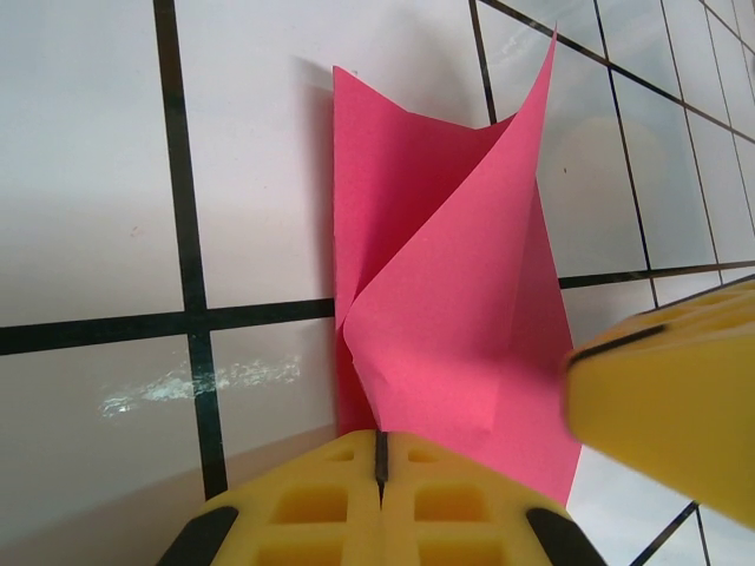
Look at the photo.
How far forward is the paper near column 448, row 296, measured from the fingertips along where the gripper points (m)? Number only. 0.030
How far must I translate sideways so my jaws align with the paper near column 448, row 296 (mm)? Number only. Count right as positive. +16
